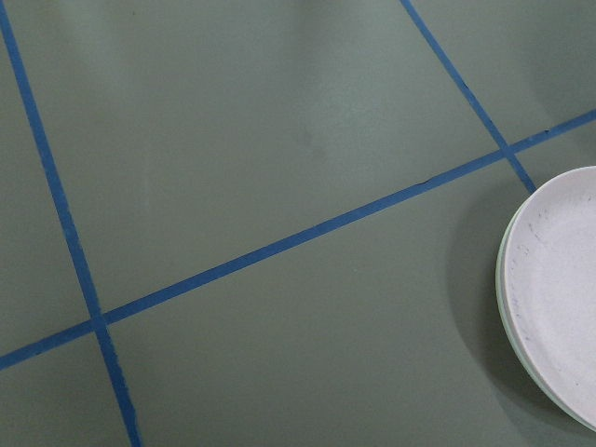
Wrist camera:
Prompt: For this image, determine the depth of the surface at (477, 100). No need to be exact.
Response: Roughly 44 cm from the viewpoint.

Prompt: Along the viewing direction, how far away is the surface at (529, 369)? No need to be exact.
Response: Roughly 33 cm from the viewpoint.

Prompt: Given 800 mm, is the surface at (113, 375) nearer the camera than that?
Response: yes

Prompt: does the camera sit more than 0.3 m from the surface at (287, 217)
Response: yes

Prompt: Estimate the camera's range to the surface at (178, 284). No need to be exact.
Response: Roughly 36 cm.

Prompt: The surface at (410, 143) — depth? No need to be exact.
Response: Its depth is about 42 cm.

